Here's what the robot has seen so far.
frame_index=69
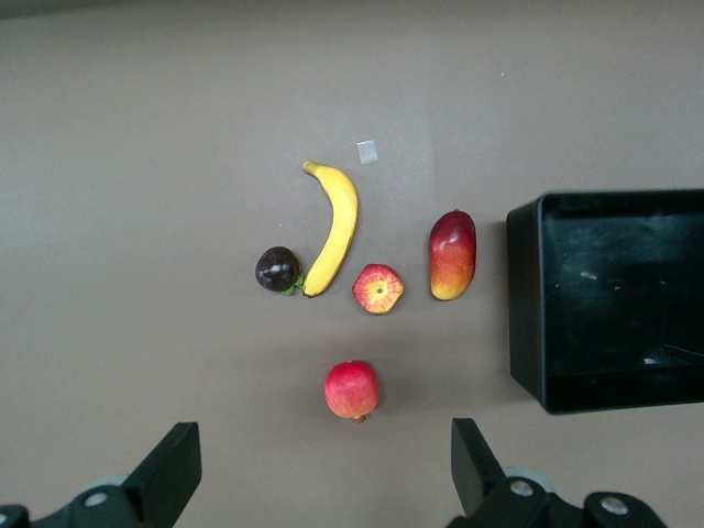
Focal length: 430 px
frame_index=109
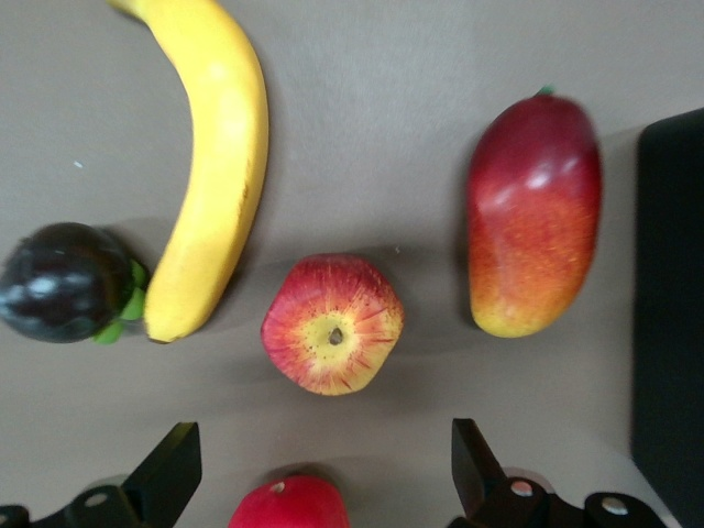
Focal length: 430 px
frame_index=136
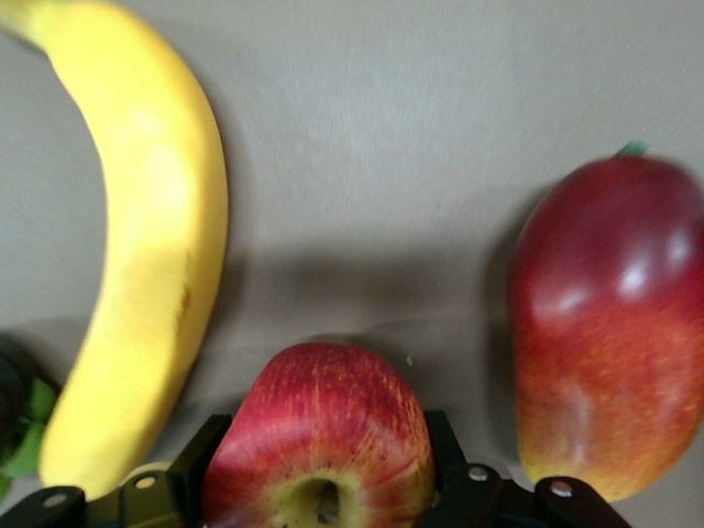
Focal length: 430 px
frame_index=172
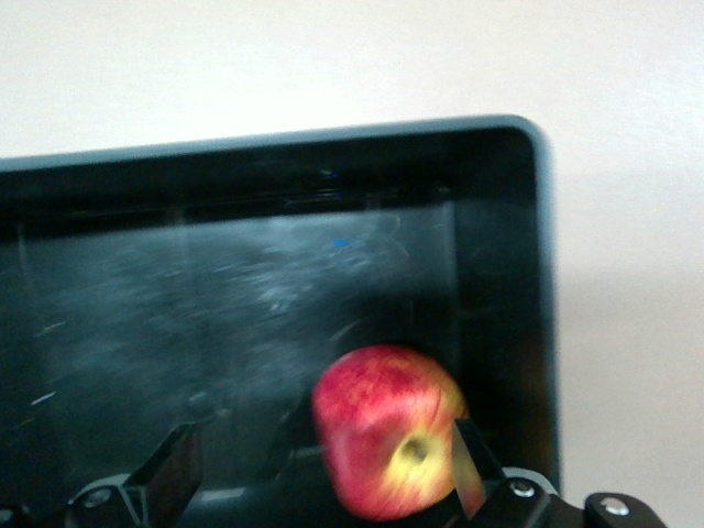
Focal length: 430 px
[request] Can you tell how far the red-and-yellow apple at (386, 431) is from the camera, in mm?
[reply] 178 millimeters.
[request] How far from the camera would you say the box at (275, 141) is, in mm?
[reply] 128 millimeters.
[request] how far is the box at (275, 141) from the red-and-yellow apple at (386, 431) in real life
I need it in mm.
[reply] 124 millimeters.
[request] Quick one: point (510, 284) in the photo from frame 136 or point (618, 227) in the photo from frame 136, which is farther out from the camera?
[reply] Point (510, 284) in the photo from frame 136.
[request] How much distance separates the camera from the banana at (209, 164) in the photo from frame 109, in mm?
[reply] 202 millimeters.
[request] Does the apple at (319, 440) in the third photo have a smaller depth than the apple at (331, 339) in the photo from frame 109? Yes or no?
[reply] Yes.
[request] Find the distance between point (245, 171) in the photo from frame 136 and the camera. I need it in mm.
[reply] 166 millimeters.
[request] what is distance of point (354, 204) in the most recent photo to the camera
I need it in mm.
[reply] 230 millimeters.
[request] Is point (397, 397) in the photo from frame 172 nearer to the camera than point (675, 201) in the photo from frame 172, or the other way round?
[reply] Point (397, 397) in the photo from frame 172.
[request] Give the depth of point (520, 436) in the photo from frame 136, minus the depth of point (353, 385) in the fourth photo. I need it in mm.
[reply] -34 millimeters.
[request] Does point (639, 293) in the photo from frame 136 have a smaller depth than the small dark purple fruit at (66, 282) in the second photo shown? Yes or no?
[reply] Yes.
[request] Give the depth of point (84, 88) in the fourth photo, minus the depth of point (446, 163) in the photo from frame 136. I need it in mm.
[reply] 57 millimeters.
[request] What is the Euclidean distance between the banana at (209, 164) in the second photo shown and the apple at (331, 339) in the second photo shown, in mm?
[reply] 101 millimeters.
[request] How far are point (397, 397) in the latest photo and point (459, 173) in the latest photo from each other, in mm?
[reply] 111 millimeters.
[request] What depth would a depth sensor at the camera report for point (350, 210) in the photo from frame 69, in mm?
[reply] 582 millimeters.
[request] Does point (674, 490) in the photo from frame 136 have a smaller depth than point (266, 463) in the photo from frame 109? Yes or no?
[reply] Yes.
